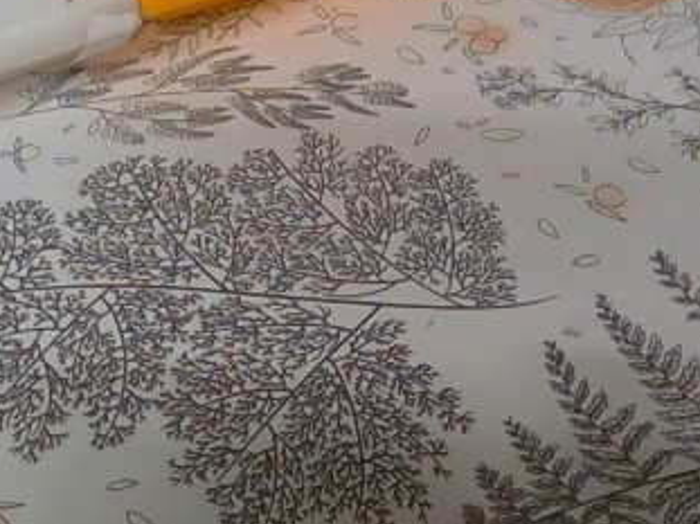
Q: Report the point-to-point distance between the spot at column 82, row 255 and the spot at column 494, row 174. Answer in inches. No need to be exact. Tell me briefly.
A: Approximately 4 inches.
Q: Okay, the spot at column 559, row 129 versus the spot at column 48, row 459: which one's closer to the camera? Tell me briefly.
A: Closer: the spot at column 48, row 459
Q: i need the depth for the spot at column 82, row 255
Answer in inches. No need to be exact. Tell me briefly.
A: That's 8 inches.
Q: Need to know the nearer one: the spot at column 437, row 304 or the spot at column 680, row 19. Tell me briefly.
A: The spot at column 437, row 304.
Q: Give me the direct distance from the spot at column 680, row 19 to the spot at column 437, row 304. Answer in inches. No need to be exact. Tell me briefly.
A: The distance is about 5 inches.
Q: Determine the distance from the spot at column 48, row 459 to the spot at column 559, row 129. Answer in inches. No need to be exact. Tell me briefly.
A: I'd say 6 inches.
Q: How far back from the lens is the spot at column 579, row 142 (inches)? No need to be exact. Tell me briefly.
A: Its depth is about 9 inches.
Q: Please report the distance between the lens and the spot at column 494, row 174. Answer in inches. No need to be exact. Tell me briefly.
A: Roughly 9 inches.
